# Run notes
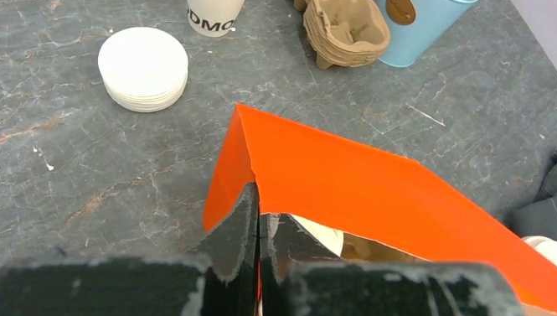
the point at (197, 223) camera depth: 38 cm.
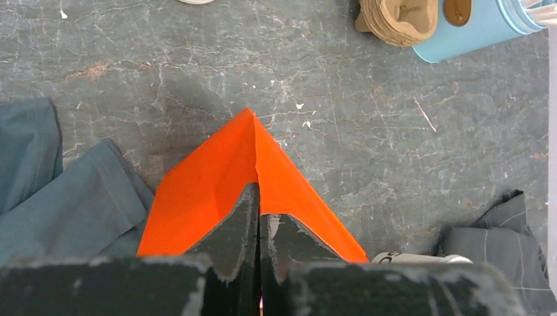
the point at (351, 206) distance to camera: 48 cm.
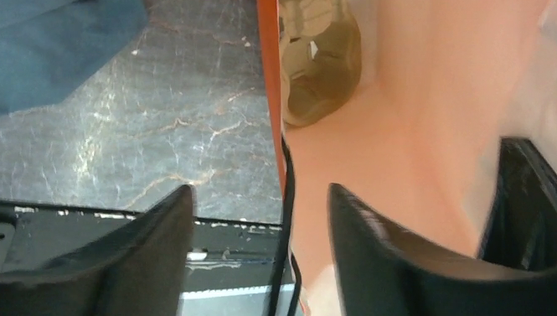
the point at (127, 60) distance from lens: 30 cm.
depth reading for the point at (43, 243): 34 cm.
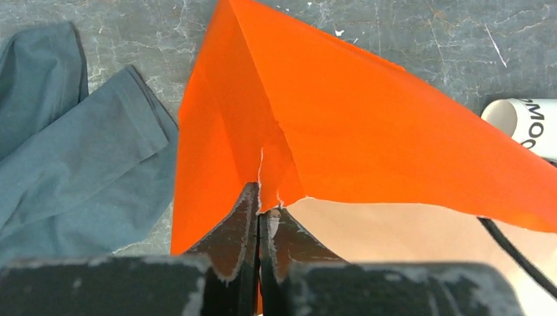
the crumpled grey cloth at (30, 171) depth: 29 cm.
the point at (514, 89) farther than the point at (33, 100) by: 20 cm.
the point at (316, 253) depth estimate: 8 cm.
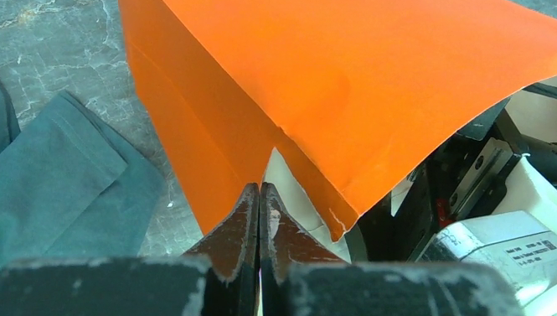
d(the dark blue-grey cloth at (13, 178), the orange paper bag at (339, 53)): 25 cm.
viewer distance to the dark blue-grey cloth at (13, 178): 25 cm.
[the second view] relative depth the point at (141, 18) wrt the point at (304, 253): 28 cm.
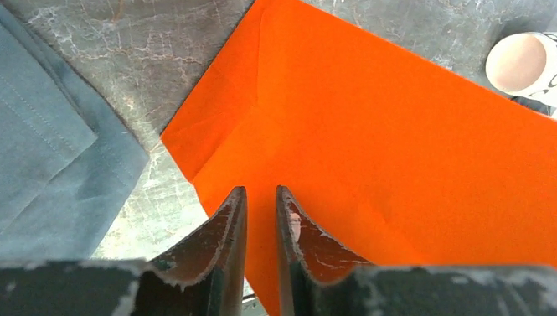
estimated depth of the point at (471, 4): 33 cm.
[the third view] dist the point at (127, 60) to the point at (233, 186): 20 cm.
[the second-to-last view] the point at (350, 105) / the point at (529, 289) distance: 7 cm.
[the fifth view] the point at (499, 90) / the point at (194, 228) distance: 29 cm.
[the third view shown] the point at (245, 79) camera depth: 38 cm.
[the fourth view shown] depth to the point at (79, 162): 31 cm.
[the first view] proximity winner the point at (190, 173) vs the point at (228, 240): The point at (228, 240).
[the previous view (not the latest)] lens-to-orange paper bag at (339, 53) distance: 14 cm.
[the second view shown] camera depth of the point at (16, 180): 28 cm.
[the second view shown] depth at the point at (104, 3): 34 cm.
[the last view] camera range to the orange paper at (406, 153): 13 cm.
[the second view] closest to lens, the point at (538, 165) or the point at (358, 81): The point at (358, 81).
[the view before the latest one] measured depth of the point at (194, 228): 35 cm.
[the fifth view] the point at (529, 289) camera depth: 9 cm.
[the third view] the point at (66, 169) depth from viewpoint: 32 cm.
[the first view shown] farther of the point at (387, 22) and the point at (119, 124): The point at (387, 22).
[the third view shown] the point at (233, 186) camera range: 45 cm.
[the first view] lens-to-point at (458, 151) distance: 54 cm.
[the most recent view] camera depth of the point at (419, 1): 29 cm.
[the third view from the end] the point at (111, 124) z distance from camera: 32 cm.
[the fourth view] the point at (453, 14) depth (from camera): 45 cm.
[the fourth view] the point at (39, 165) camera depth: 29 cm.
